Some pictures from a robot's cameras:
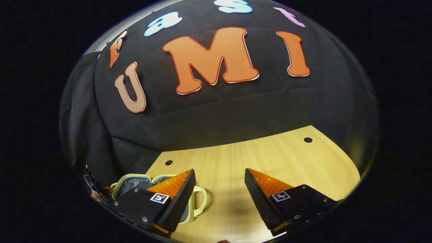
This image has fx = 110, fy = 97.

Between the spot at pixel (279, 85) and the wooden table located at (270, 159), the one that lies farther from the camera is the wooden table located at (270, 159).
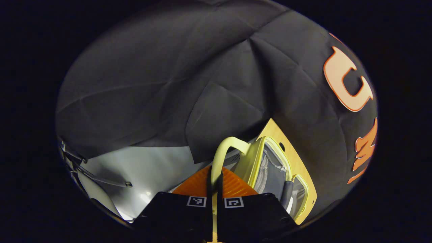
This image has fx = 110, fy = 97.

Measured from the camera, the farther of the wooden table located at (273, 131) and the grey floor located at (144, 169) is the grey floor.
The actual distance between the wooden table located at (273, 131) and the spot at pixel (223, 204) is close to 55.5 cm.
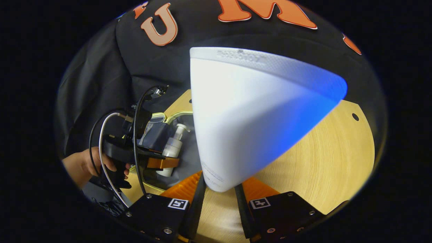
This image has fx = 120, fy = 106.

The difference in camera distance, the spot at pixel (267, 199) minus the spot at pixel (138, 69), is -62.6 cm.
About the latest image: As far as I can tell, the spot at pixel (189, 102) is 60.3 cm from the camera.
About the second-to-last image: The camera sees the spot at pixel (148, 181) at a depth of 65.8 cm.
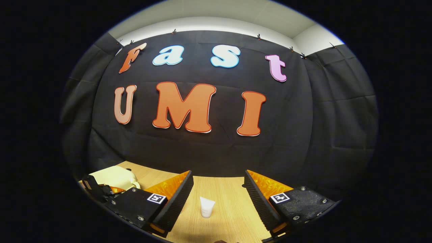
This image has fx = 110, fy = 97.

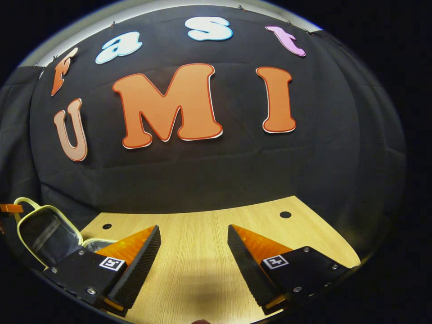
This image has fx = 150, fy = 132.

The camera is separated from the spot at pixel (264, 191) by 64.2 cm.
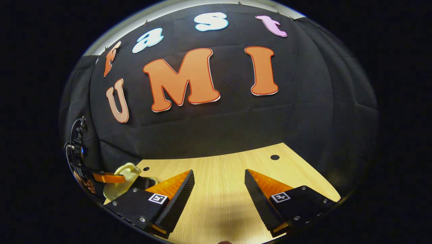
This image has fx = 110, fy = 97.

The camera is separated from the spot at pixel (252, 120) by 56.5 cm.
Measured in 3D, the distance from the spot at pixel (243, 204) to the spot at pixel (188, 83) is 66.6 cm.
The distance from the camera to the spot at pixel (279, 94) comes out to 48.8 cm.
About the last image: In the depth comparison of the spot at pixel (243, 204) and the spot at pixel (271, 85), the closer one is the spot at pixel (243, 204).
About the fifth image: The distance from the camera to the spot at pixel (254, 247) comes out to 9.8 cm.
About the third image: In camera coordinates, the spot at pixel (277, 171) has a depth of 22.7 cm.
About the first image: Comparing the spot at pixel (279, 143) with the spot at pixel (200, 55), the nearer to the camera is the spot at pixel (200, 55).
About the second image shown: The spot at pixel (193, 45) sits 28.7 cm from the camera.
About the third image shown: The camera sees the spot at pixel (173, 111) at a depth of 57.7 cm.
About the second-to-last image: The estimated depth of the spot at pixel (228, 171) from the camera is 57.8 cm.
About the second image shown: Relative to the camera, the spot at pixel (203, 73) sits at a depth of 46.4 cm.
